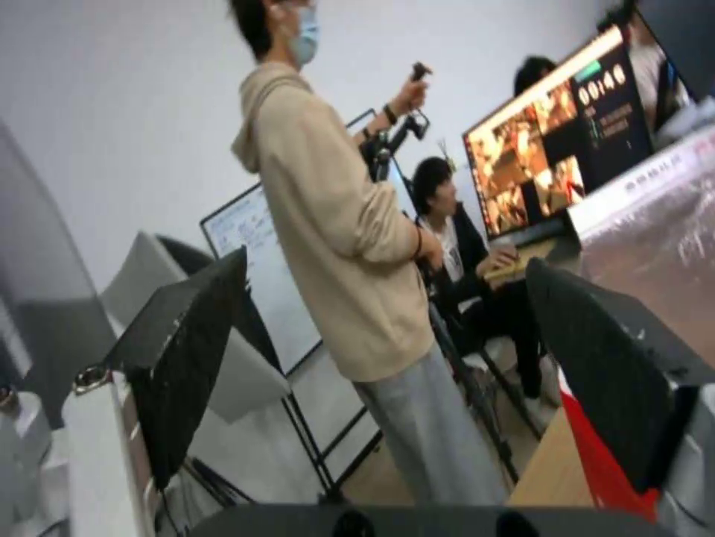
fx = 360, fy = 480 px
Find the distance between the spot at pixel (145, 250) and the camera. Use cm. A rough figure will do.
The camera is 121 cm from the spot at pixel (145, 250).
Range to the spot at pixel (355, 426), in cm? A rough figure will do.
Somewhere near 267 cm.
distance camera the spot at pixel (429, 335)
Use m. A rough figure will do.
It's roughly 1.01 m from the lens.
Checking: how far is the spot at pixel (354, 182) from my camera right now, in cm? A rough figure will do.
Close to 88 cm.
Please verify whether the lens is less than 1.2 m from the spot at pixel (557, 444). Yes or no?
yes
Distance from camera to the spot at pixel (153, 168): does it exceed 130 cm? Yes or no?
yes
